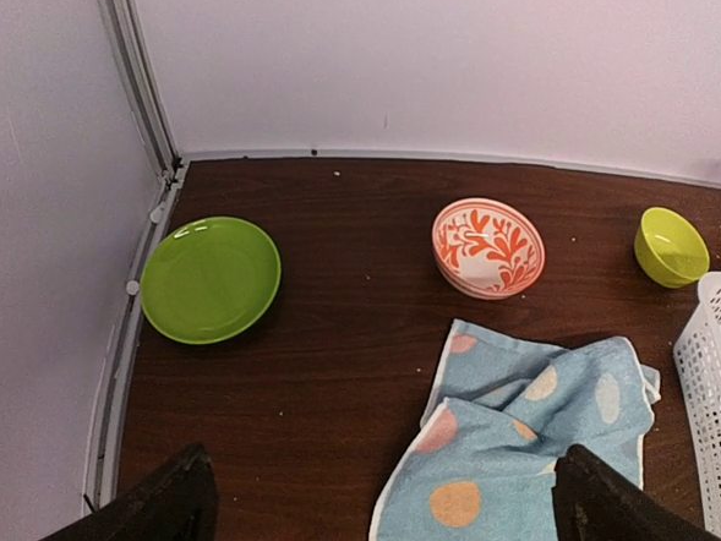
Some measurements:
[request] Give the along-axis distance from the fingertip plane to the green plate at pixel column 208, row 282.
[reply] 29.0 centimetres
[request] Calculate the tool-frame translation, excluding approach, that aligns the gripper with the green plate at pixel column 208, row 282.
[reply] 18.2 centimetres to the left, 9.7 centimetres down
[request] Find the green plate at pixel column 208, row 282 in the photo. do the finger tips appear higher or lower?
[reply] Lower
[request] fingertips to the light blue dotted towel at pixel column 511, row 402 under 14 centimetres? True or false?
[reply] False
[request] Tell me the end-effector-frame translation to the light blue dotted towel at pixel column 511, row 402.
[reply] 11.0 centimetres to the right, 16.3 centimetres down, 19.2 centimetres forward
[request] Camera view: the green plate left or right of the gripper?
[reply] Left
